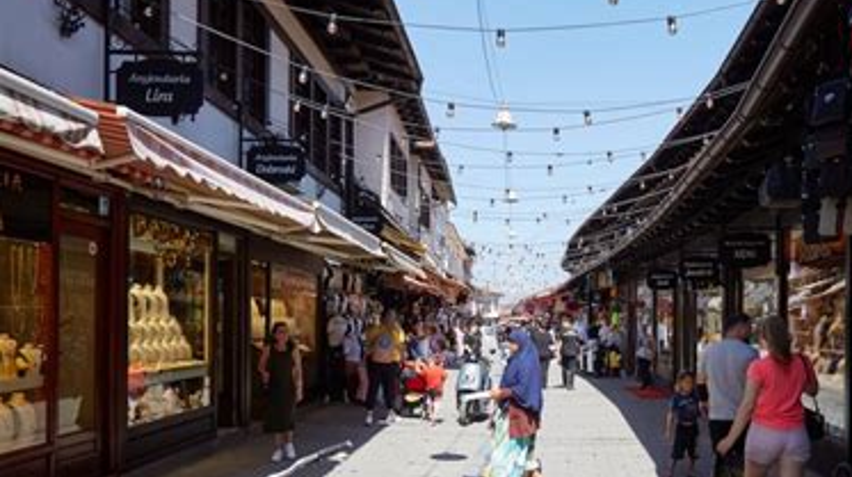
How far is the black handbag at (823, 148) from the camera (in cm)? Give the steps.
Edge pixels: (817, 128), (817, 167)
Physical size ≈ 25.5 cm
Size in pixels = 167 − 128 = 39 px
Focal length ≈ 1010 px
Distance = focal length × physical size / size in pixels = 1010 × 25.5 / 39 = 660.4 cm
